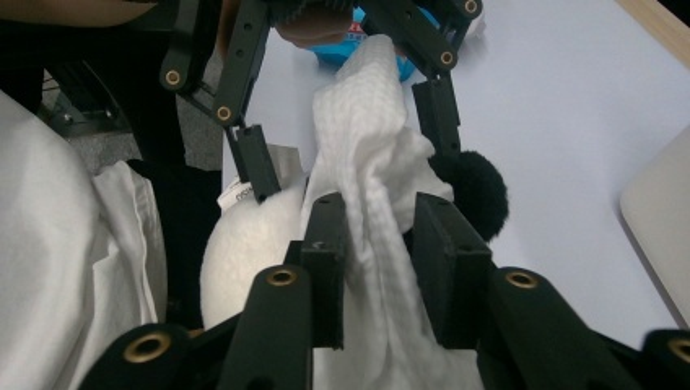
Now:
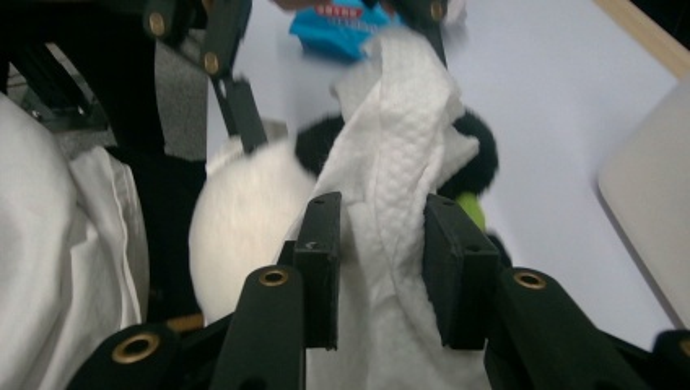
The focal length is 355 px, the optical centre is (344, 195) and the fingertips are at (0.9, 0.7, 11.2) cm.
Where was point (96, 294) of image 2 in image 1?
[117, 309]
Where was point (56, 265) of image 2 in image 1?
[79, 281]
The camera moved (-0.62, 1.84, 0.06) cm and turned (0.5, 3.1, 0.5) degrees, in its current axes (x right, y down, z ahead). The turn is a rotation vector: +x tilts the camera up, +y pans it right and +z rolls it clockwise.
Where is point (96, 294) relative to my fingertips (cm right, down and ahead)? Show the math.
Match in image 1: (117, 309)
Lens distortion: small
With the camera's turn undone = (117, 309) rotated by (-0.5, -3.1, -0.5) degrees = (89, 319)
Disparity in y = 319 - 294 = 25 px
Pixels from centre = 319 - 195 = 124 px
Depth = (focal length * move down - pixels from centre * move ahead) / disparity = (355 * 1.84 - 124 * 0.06) / 25 = (653.2 - 7.44) / 25 = 645.76 / 25 = 25.8 cm
Right of the camera ≈ -18.3 cm
Down from the camera ≈ 7.4 cm
Offset = (right, down, depth) - fingertips = (-18.3, 7.4, 25.8) - (0.9, 0.7, 11.2) = (-19.2, 6.7, 14.6) cm
Between the fingers? no
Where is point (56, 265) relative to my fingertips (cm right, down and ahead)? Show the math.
Match in image 1: (79, 281)
Lens distortion: small
With the camera's turn undone = (79, 281) rotated by (-0.5, -3.1, -0.5) degrees = (48, 291)
Disparity in y = 291 - 265 = 26 px
Pixels from centre = 291 - 195 = 96 px
Depth = (focal length * move down - pixels from centre * move ahead) / disparity = (355 * 1.84 - 96 * 0.06) / 26 = (653.2 - 5.76) / 26 = 647.44 / 26 = 24.9 cm
Right of the camera ≈ -20.5 cm
Down from the camera ≈ 5.0 cm
Offset = (right, down, depth) - fingertips = (-20.5, 5.0, 24.9) - (0.9, 0.7, 11.2) = (-21.4, 4.3, 13.7) cm
Between the fingers? no
